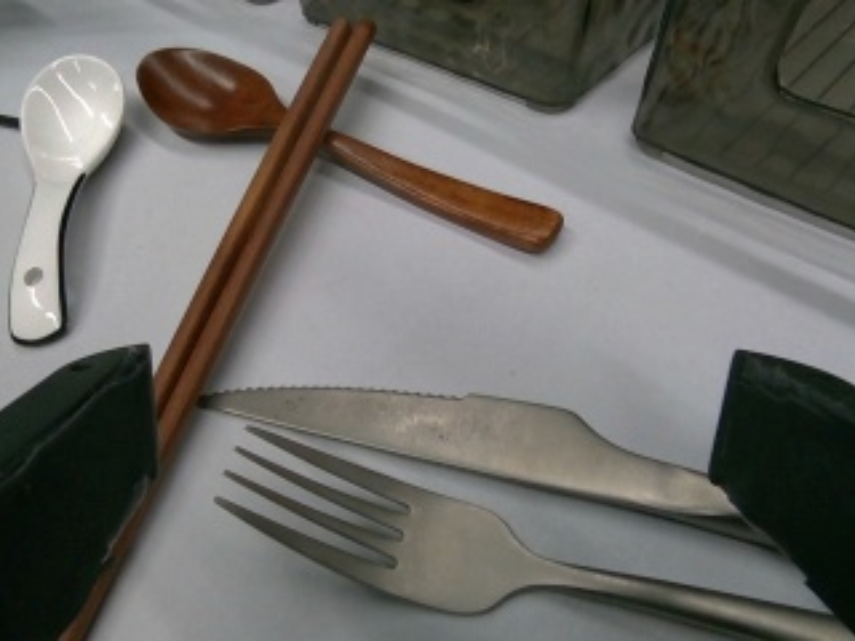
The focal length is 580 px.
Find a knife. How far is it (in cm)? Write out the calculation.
Pixel: (522, 442)
Edges: (486, 475), (504, 399)
Span in pixels = sqrt((504 - 486)^2 + (475 - 399)^2) = 78 px
Real span: about 1.9 cm
Depth = focal length * real span / span in pixels = 580 * 1.9 / 78 = 14.1 cm
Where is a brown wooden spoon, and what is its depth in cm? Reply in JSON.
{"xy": [207, 94], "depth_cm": 22.3}
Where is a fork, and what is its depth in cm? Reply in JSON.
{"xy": [450, 562], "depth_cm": 12.1}
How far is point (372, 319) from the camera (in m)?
0.164
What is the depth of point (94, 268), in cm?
19.2
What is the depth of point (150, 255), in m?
0.193
